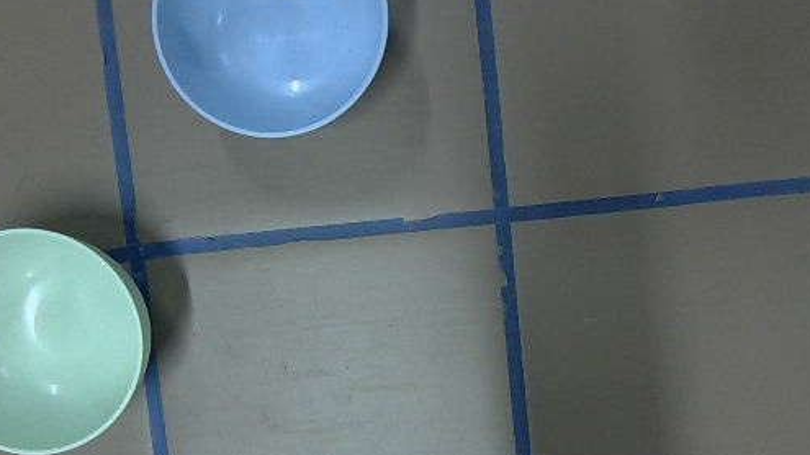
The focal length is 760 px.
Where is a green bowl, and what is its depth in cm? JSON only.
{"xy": [38, 342], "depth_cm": 49.5}
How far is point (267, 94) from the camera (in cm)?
48.0
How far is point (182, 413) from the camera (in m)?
0.508
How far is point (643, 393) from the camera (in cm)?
50.2
